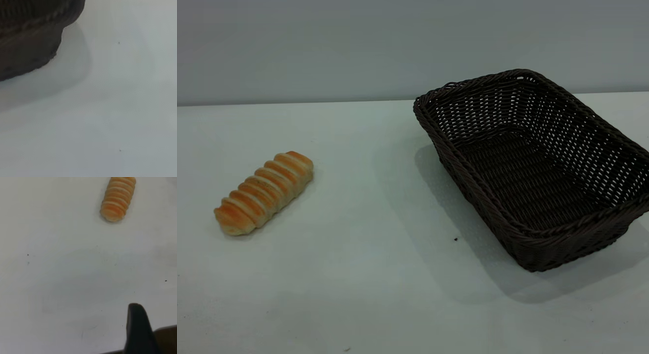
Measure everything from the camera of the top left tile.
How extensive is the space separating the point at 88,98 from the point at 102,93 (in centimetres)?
1.6

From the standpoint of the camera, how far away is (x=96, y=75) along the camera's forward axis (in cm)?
51.2

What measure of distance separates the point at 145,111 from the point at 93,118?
0.052 meters

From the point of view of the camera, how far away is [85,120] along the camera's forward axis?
48.3 centimetres

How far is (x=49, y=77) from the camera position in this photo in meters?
0.510

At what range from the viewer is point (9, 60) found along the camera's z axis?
44.6 cm

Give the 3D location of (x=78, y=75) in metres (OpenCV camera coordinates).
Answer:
(-0.010, -0.014, 0.512)

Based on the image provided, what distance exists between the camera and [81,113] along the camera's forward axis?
1.597ft

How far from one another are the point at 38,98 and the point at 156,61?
0.129 metres

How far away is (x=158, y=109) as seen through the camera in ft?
1.608

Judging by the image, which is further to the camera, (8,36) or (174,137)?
(174,137)

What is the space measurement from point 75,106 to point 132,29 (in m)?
0.117

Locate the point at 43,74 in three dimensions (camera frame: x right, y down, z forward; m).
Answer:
(-0.045, -0.015, 0.512)

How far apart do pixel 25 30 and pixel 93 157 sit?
13.7 centimetres

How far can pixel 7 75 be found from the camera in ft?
1.594

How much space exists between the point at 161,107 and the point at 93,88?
70mm

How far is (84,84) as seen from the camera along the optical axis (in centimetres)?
50.6

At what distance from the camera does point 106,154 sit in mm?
463

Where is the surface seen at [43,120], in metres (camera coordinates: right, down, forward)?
(-0.044, 0.031, 0.483)

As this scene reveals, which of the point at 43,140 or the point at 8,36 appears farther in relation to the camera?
the point at 43,140
